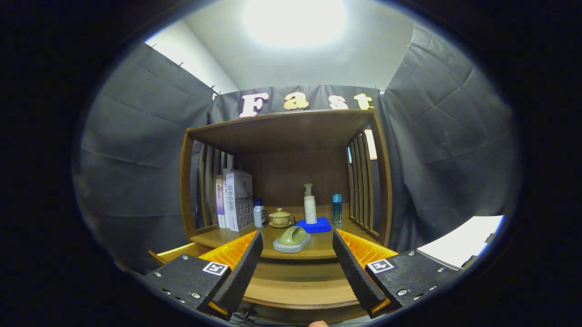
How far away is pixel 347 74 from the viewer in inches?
65.86

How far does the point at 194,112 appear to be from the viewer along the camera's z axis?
1020mm

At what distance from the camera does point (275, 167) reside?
68.8 centimetres

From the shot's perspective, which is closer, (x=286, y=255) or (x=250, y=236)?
(x=250, y=236)

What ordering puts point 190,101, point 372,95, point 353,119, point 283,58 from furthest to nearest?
point 283,58 → point 372,95 → point 190,101 → point 353,119

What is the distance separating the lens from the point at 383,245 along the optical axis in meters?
0.246

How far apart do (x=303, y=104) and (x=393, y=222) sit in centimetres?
137.3

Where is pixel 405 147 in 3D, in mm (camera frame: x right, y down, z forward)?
(835, -192, 894)

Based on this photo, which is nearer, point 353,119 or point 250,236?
point 250,236

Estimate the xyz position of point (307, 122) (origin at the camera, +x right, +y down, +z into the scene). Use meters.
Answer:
(0.032, -0.146, 0.387)

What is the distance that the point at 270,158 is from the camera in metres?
0.697

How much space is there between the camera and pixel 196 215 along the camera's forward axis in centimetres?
90.0

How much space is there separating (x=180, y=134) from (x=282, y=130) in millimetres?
984

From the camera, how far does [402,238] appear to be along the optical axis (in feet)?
2.620

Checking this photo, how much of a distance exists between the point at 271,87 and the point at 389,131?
1.233 m

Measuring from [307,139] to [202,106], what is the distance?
125.9 centimetres

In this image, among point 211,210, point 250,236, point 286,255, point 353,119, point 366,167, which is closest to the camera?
point 250,236

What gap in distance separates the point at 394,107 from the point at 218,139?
1348 millimetres

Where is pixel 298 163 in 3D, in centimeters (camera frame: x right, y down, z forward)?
(1.3, -3.0, 67.7)

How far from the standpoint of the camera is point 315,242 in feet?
1.229

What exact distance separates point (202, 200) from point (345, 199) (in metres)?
0.582

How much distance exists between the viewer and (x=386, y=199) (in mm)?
271

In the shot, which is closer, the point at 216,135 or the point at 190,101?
the point at 216,135
